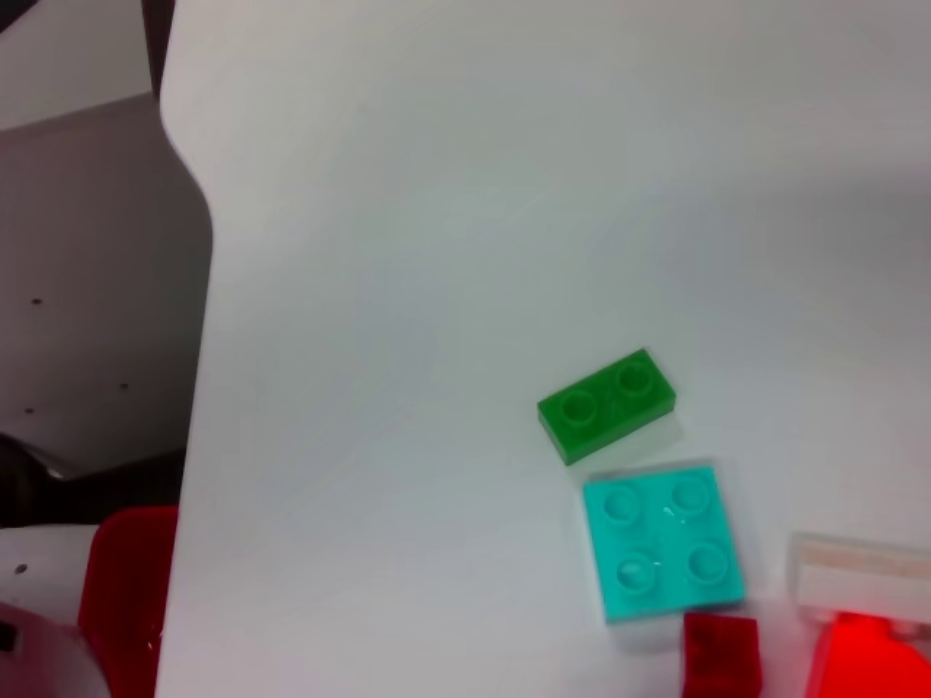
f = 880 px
> Would cropping away the right half of this picture keep the red block at 722,643 in view?
No.
> If you're looking at the cyan block at 658,524 in the image and want to look at the pale whitish block at 838,575 next, which way do you shift your gaze, left or right?
Right.
> To centre the red block at 722,643, which direction would be productive to pan, right or left?
Right.
> Someone sharing the camera's viewpoint is told to glance toward the cyan block at 658,524. With 12 o'clock straight ahead, should they glance nearer 3 o'clock or 9 o'clock?
3 o'clock.
> If the image were displayed upside down on a monitor, which of the red block at 722,643 or the cyan block at 658,524 would a viewer see further down the screen?
The cyan block.
